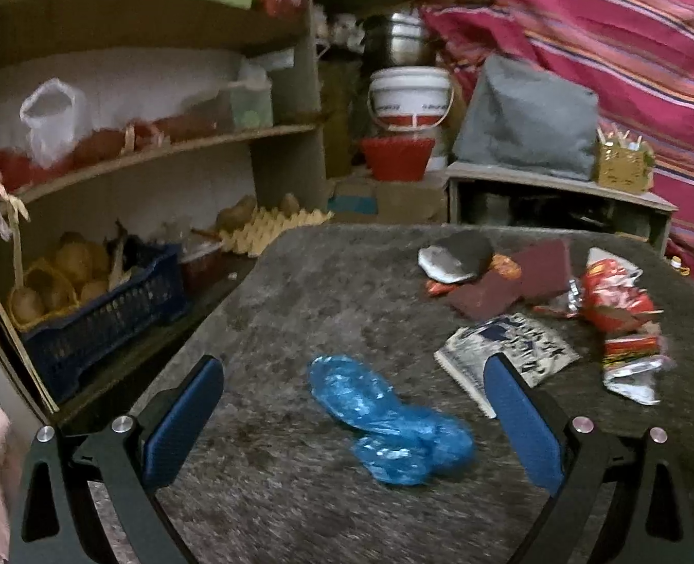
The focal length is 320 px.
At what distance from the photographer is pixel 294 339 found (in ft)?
1.021

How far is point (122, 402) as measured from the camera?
39.5 cm

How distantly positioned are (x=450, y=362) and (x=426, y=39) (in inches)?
44.36

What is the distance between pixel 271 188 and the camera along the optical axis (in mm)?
969

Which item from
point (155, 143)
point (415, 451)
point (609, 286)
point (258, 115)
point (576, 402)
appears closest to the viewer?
point (415, 451)

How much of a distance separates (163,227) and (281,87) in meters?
0.527

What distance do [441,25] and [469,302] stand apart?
1251 millimetres

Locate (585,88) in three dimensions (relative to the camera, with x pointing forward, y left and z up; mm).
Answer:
(620, -722, 576)

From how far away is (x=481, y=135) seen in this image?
0.929 meters

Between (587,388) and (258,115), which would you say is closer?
(587,388)

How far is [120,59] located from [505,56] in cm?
122.5

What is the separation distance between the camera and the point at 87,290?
1.281 feet

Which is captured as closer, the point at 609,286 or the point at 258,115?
the point at 609,286

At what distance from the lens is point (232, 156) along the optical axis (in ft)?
2.887

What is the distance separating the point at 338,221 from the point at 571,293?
0.730 metres

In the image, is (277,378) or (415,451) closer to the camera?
(415,451)

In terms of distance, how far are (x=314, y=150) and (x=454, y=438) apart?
0.843 metres

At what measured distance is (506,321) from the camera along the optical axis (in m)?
0.271

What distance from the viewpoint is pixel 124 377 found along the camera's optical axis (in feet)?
1.319

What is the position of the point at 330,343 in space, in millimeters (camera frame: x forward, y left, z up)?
(304, 16, -59)

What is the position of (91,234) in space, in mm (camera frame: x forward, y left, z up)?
(523, 557, 97)

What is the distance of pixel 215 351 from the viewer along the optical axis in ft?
0.983

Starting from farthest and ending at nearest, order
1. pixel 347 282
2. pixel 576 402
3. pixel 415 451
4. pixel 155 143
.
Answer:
pixel 155 143, pixel 347 282, pixel 576 402, pixel 415 451
